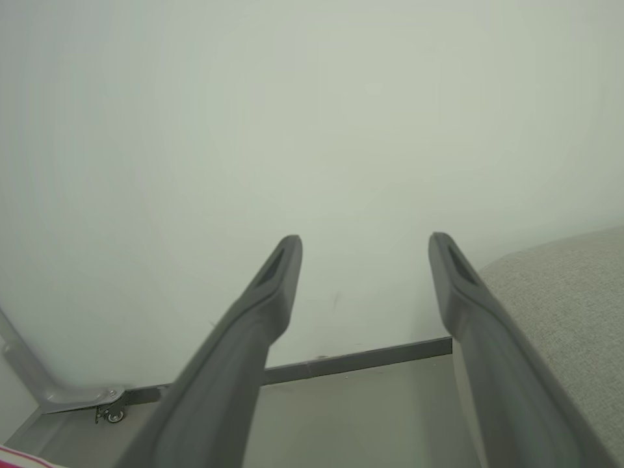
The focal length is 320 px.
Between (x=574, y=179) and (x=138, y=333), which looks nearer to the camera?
(x=574, y=179)

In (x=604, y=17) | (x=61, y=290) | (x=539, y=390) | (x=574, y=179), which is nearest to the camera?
(x=539, y=390)

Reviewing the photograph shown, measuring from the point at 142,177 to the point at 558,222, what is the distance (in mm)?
782

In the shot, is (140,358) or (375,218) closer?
(375,218)

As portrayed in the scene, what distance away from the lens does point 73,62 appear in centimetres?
58.6

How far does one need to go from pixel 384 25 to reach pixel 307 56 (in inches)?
4.87

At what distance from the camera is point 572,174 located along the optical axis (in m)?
0.523

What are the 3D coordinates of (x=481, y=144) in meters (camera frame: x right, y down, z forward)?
(0.287, -0.152, 0.530)

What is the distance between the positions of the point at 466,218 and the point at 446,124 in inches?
6.94

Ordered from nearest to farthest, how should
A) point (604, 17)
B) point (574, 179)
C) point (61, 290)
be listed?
1. point (604, 17)
2. point (574, 179)
3. point (61, 290)

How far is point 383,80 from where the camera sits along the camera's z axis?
1.704 ft

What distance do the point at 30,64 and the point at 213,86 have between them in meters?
0.317

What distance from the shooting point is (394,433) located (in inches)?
23.21

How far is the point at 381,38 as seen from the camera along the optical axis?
19.65 inches

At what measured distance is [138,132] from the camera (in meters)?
0.613

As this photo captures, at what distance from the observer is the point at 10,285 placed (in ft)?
2.568

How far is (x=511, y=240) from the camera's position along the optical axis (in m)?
0.589

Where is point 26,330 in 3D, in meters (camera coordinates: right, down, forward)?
(-0.690, 0.235, 0.826)

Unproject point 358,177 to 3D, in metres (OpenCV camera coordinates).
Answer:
(0.085, -0.101, 0.584)

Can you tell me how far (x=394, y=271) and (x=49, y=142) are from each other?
69.1cm

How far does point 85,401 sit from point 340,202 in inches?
31.12

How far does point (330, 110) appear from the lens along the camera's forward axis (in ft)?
1.803
